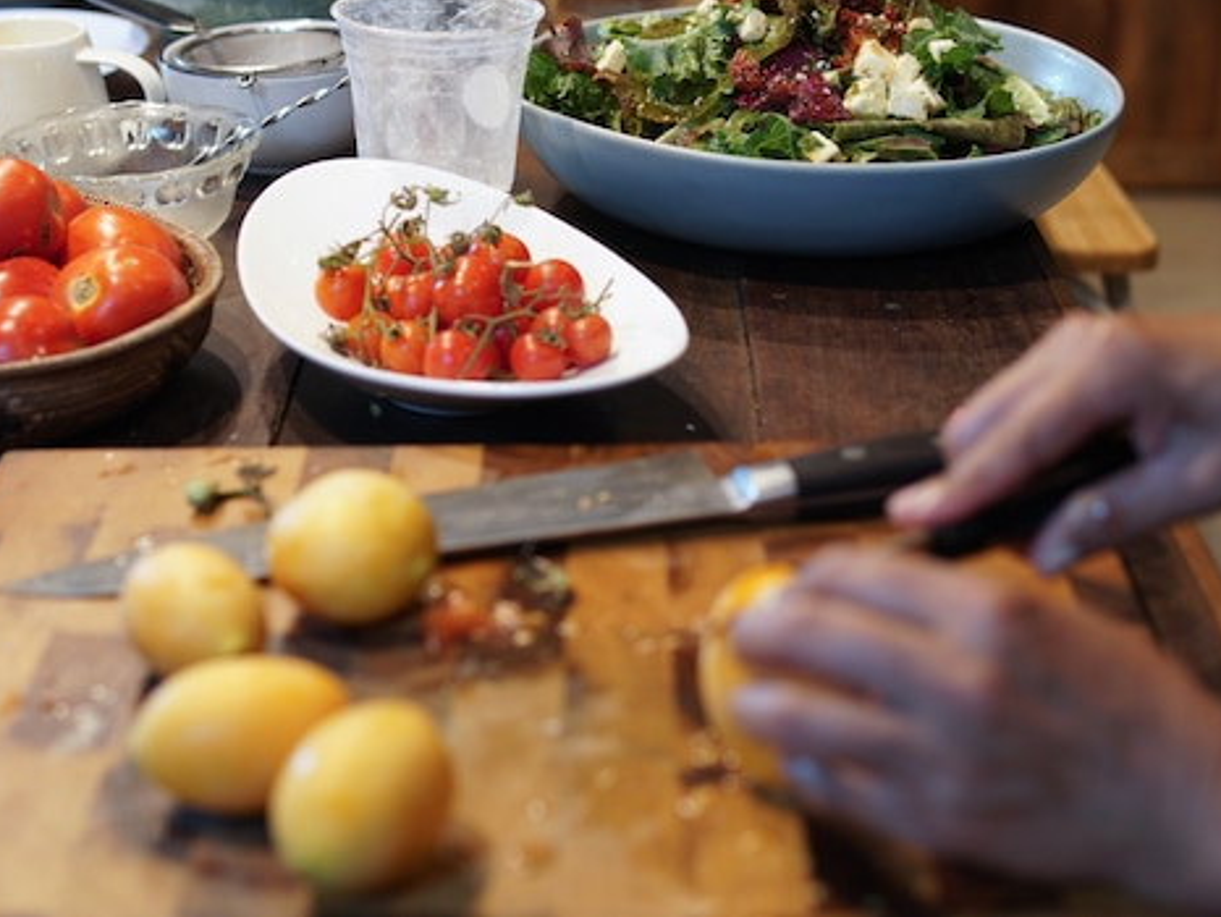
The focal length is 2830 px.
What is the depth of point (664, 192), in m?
1.243
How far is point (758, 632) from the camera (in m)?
0.859
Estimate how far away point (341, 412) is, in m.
1.135
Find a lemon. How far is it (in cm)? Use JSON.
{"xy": [231, 727], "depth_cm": 88.0}
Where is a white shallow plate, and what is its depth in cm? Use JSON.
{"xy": [357, 210], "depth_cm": 123.9}
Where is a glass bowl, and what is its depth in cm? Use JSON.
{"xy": [142, 158], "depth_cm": 133.1}
